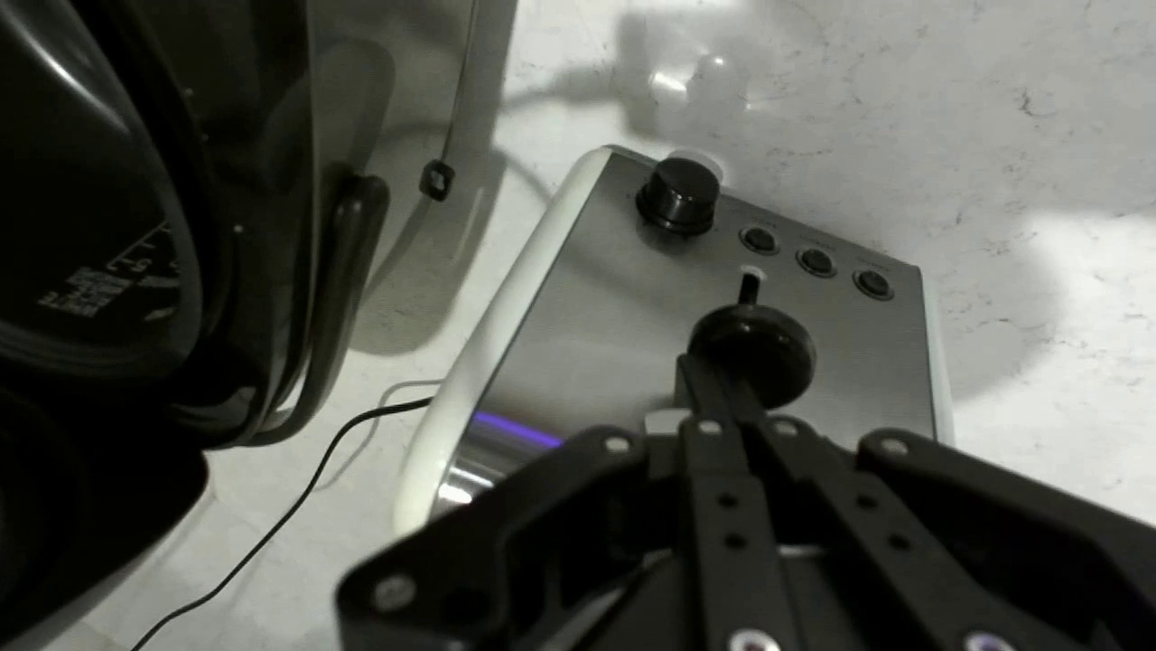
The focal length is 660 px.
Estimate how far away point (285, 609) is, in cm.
79.8
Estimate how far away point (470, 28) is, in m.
0.230
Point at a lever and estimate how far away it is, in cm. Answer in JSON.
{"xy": [768, 344], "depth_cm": 16.0}
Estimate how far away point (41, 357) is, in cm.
22.9
